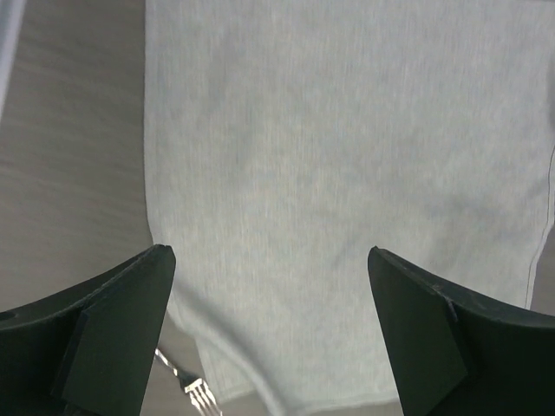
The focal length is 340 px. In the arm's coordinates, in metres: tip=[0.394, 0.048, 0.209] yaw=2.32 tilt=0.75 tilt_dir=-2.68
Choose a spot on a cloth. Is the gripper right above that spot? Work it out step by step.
Cloth: at (323, 130)
Spot straight below the gripper: (221, 197)
Gap right in the picture ~ 0.104 m
Gap up in the picture ~ 0.067 m
Picture right, in the arm's axes = (cos(yaw), sin(yaw)) = (cos(2.32), sin(2.32)) = (-0.681, 0.732)
Picture up, in the arm's axes = (-sin(yaw), cos(yaw)) = (-0.732, -0.681)
Move = gap right * picture right + gap up * picture up = 0.104 * (-0.681, 0.732) + 0.067 * (-0.732, -0.681) = (-0.120, 0.031) m
Target = tip + move = (0.394, 0.048) + (-0.120, 0.031) = (0.274, 0.079) m
Distance to move = sqrt((-0.120)**2 + 0.031**2) = 0.124 m
Lined up (within 0.02 m)? 0.124 >= 0.02, so no
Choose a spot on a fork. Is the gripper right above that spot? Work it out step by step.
Fork: at (193, 386)
Spot straight below the gripper: (221, 197)
Gap right in the picture ~ -0.034 m
Gap up in the picture ~ -0.206 m
Picture right, in the arm's axes = (cos(yaw), sin(yaw)) = (cos(2.32), sin(2.32)) = (-0.681, 0.732)
Picture up, in the arm's axes = (-sin(yaw), cos(yaw)) = (-0.732, -0.681)
Move = gap right * picture right + gap up * picture up = -0.034 * (-0.681, 0.732) + (-0.206) * (-0.732, -0.681) = (0.174, 0.115) m
Target = tip + move = (0.394, 0.048) + (0.174, 0.115) = (0.568, 0.163) m
Distance to move = sqrt(0.174**2 + 0.115**2) = 0.209 m
Lined up (within 0.02 m)? 0.209 >= 0.02, so no
